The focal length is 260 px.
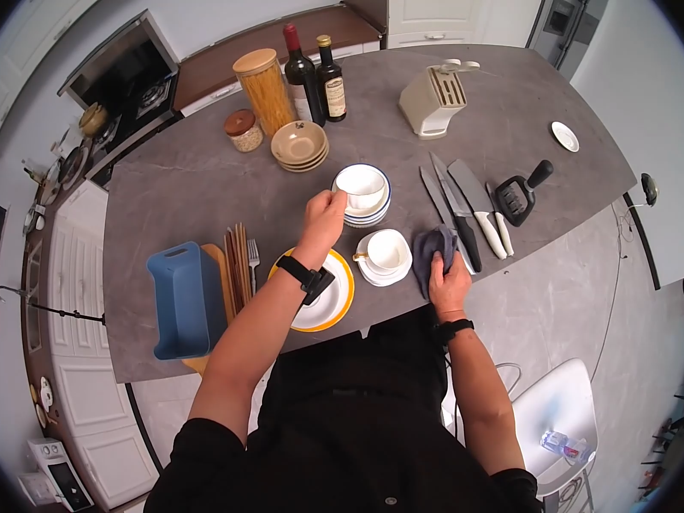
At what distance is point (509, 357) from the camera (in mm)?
1218

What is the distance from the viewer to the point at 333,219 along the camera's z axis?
0.400 meters

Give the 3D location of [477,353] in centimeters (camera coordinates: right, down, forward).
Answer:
(24.5, 17.7, 40.6)

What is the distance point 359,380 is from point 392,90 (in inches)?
31.72

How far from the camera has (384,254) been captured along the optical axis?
0.487 m

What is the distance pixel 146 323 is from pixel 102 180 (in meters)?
1.234

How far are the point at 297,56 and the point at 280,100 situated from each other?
0.392ft

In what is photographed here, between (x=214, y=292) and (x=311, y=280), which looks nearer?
(x=311, y=280)

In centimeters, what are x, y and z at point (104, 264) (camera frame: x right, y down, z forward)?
(-81.7, 3.7, 62.9)

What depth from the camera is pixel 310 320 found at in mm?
495

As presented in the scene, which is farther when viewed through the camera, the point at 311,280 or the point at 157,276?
the point at 157,276

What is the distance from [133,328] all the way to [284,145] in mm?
667

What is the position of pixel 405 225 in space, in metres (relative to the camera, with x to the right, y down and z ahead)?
(0.143, -0.069, 0.576)

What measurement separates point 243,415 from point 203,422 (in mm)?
63

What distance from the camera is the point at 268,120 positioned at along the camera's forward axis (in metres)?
0.574

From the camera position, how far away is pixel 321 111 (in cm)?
62.2

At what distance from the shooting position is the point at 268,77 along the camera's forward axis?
0.454 meters

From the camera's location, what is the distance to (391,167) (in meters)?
0.622

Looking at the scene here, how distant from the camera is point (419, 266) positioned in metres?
0.534

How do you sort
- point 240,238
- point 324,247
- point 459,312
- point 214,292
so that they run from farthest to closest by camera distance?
1. point 240,238
2. point 214,292
3. point 459,312
4. point 324,247

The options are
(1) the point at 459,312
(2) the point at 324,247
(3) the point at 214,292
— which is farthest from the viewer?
(3) the point at 214,292

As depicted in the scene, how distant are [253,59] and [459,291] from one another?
64.3cm
